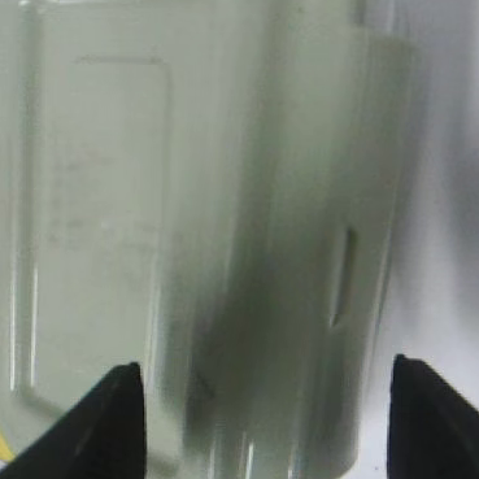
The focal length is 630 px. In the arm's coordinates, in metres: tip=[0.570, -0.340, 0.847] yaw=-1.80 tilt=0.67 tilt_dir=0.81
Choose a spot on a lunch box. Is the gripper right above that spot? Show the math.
Lunch box: at (190, 242)
Spot straight below the gripper: (286, 392)
Error right in the picture ≈ -0.019 m
Error up in the picture ≈ 0.030 m
Picture right, in the arm's axes = (cos(yaw), sin(yaw)) = (cos(-1.80), sin(-1.80)) = (-0.227, -0.974)
Picture up, in the arm's axes = (-sin(yaw), cos(yaw)) = (0.974, -0.227)
Move = error right * picture right + error up * picture up = -0.019 * (-0.227, -0.974) + 0.030 * (0.974, -0.227) = (0.034, 0.012) m
Target = tip + move = (0.570, -0.340) + (0.034, 0.012) = (0.604, -0.328) m
Length of the move = sqrt(0.034^2 + 0.012^2) = 0.036 m
Lined up (within 0.02 m)? 0.036 >= 0.02, so no
